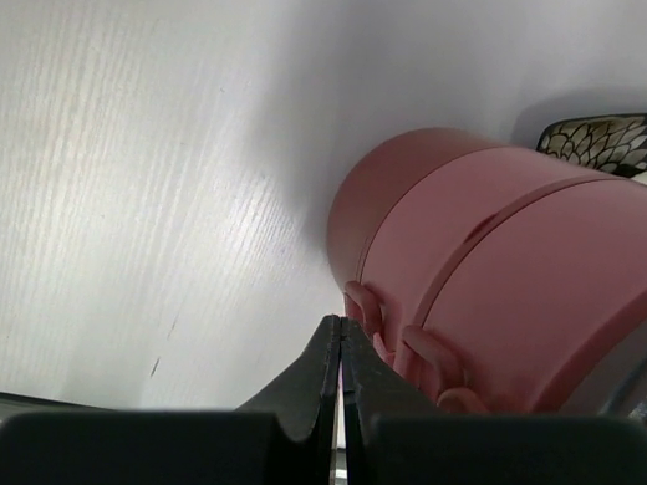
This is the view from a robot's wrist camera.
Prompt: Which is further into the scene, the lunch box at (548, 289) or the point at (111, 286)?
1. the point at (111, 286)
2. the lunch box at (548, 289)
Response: 1.

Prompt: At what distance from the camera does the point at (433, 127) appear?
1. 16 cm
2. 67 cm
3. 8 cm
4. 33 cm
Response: 4.

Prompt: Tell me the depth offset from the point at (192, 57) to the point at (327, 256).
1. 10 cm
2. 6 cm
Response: 2.

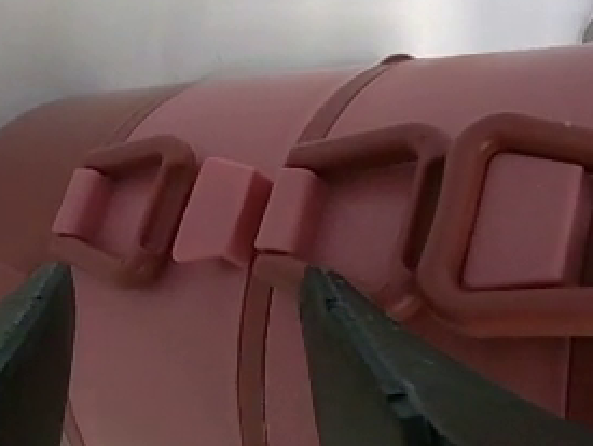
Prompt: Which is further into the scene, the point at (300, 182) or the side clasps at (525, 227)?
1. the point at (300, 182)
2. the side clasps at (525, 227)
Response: 1.

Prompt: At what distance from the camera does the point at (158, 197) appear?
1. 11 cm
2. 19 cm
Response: 2.

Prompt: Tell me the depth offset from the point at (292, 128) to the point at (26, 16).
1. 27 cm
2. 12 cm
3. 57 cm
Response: 2.

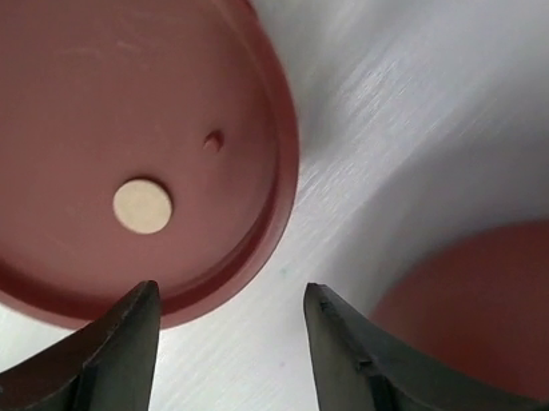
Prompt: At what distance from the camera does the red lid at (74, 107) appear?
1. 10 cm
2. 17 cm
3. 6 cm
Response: 2.

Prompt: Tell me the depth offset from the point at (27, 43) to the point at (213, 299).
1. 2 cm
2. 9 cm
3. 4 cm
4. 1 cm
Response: 3.

